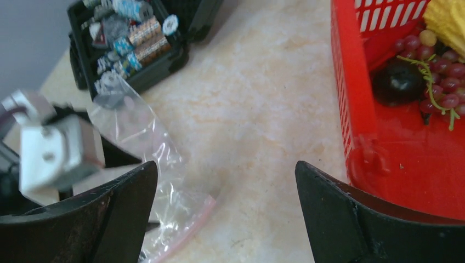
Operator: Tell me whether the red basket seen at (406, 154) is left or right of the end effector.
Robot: Right
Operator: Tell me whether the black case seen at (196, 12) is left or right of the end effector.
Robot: Left
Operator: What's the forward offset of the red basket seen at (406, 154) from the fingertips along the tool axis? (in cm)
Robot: 10.8 cm
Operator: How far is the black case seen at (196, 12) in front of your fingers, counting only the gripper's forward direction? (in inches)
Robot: 13.2 in
